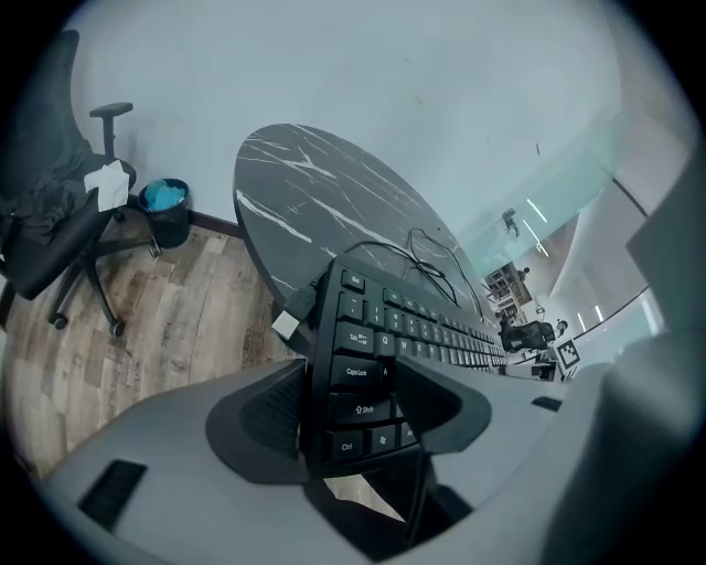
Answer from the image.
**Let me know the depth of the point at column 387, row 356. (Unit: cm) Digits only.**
9.8

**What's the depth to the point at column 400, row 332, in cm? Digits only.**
10.8

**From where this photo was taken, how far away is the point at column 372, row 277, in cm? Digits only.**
11.9

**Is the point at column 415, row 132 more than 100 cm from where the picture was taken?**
nope

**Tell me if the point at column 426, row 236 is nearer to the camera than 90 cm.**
yep

